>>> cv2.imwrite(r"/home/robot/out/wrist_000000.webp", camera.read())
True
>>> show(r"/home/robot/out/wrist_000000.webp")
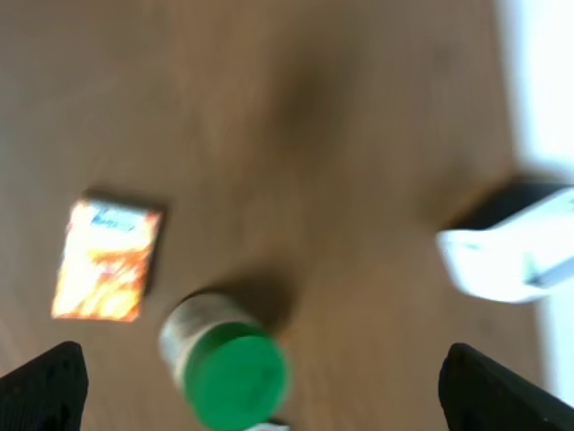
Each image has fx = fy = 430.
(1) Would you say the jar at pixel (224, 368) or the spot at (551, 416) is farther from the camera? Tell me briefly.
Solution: The jar at pixel (224, 368), it's more distant.
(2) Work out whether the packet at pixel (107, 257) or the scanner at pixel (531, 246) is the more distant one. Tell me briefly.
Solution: The scanner is deeper.
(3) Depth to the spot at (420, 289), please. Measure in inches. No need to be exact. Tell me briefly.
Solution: Its depth is about 18 in.
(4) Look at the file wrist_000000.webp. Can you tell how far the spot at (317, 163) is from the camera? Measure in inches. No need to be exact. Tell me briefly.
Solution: The camera is 14 in from the spot at (317, 163).
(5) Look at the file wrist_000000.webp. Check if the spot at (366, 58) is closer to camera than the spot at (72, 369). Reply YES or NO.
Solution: NO
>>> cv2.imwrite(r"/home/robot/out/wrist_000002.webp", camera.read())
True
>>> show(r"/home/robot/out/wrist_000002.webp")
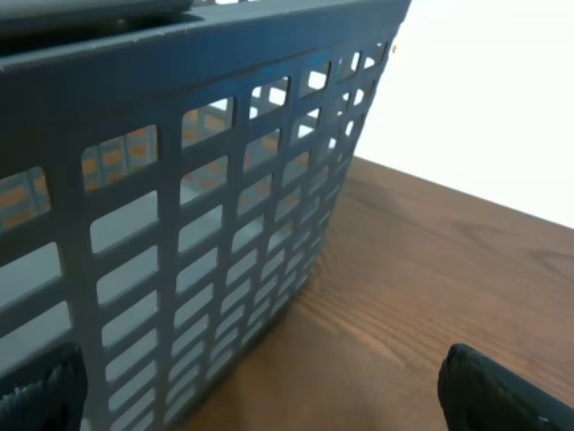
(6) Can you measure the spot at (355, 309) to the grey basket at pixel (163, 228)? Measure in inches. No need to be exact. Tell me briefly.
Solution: That's roughly 11 in.
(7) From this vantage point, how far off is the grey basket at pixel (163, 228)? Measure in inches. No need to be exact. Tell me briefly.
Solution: About 6 in from the camera.
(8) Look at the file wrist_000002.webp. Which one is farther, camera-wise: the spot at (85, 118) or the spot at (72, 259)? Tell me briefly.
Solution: The spot at (72, 259) is further.
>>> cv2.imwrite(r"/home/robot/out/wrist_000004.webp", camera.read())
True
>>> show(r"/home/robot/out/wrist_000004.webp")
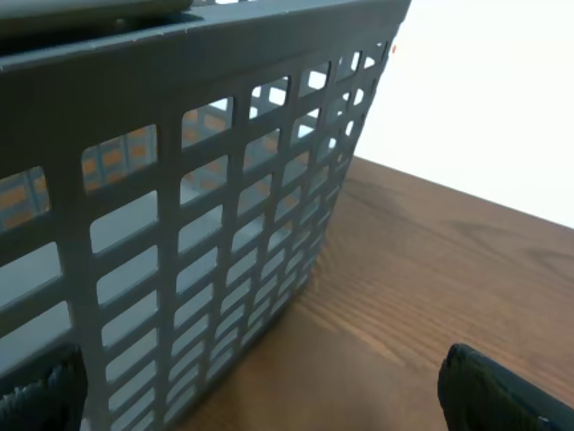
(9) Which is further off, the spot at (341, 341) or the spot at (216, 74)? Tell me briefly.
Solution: That would be the spot at (341, 341).
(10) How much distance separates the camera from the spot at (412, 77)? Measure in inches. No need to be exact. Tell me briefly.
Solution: Depth: 23 in.
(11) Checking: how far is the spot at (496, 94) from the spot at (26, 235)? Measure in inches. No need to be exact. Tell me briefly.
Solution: Approximately 23 in.
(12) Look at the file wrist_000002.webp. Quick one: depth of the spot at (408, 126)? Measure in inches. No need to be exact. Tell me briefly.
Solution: Maybe 25 in.
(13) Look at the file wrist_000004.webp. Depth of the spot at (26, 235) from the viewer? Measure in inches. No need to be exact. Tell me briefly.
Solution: Roughly 4 in.
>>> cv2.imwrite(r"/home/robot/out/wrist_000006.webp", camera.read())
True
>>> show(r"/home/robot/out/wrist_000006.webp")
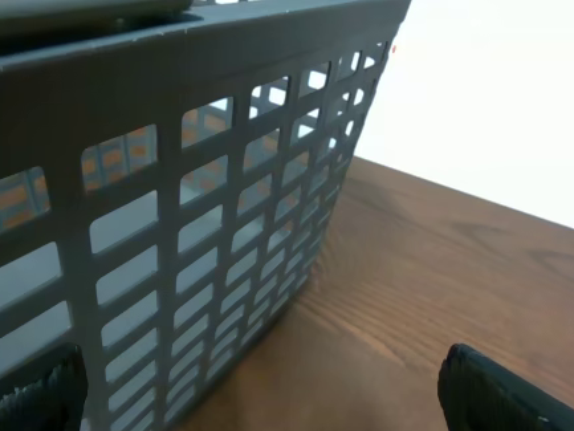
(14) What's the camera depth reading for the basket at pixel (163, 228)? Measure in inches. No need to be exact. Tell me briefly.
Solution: I'd say 6 in.
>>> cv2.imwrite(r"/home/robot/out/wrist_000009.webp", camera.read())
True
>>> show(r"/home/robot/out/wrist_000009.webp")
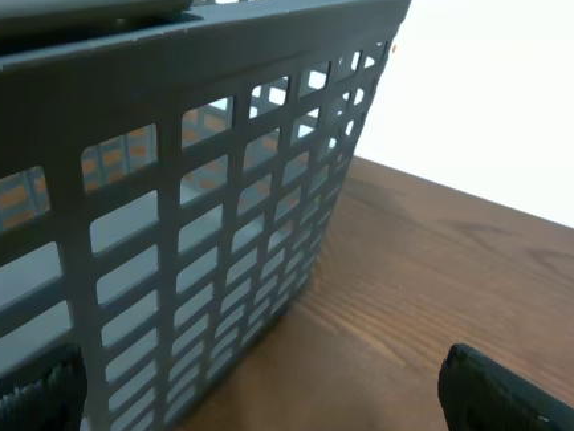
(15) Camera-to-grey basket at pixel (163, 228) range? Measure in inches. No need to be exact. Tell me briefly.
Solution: Looks like 6 in.
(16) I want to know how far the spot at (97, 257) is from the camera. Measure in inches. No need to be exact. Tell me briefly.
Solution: Looks like 5 in.
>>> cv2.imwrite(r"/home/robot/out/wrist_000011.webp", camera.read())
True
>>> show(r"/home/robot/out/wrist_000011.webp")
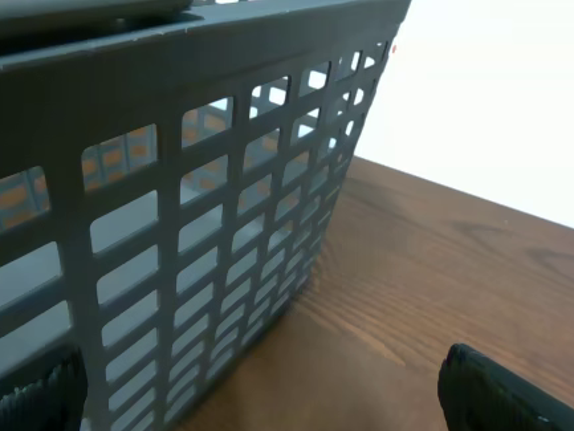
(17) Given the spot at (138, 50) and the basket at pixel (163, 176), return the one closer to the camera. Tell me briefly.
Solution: The spot at (138, 50).
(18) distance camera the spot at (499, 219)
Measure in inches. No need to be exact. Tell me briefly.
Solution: Somewhere near 22 in.
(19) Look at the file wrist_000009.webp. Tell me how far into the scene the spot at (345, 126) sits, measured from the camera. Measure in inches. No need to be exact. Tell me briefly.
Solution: 10 in.
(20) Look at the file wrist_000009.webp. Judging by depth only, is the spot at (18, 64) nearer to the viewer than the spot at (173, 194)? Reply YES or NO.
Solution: YES
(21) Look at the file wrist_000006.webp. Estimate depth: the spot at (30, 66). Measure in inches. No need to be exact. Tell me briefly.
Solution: It's 3 in away.
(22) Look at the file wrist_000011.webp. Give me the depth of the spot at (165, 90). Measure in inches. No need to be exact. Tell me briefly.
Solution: It's about 4 in away.
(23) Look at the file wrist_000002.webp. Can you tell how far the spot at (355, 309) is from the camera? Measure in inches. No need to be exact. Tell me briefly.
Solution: The spot at (355, 309) sits about 16 in away.
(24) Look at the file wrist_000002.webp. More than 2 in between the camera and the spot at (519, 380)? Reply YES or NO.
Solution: YES
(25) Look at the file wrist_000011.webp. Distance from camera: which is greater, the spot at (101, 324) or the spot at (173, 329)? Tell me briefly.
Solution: The spot at (173, 329) is further away.
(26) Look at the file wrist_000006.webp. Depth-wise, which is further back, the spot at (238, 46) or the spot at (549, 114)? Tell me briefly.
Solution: I'd go with the spot at (549, 114).
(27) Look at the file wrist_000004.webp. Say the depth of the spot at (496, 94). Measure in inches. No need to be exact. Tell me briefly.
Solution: Around 22 in.
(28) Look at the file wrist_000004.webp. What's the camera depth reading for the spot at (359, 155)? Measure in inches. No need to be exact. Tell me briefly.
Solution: I'd say 27 in.
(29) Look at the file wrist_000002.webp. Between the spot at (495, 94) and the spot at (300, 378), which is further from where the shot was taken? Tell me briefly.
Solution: The spot at (495, 94).
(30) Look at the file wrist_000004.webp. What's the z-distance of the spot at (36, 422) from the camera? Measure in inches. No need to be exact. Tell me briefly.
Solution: Estimated at 3 in.
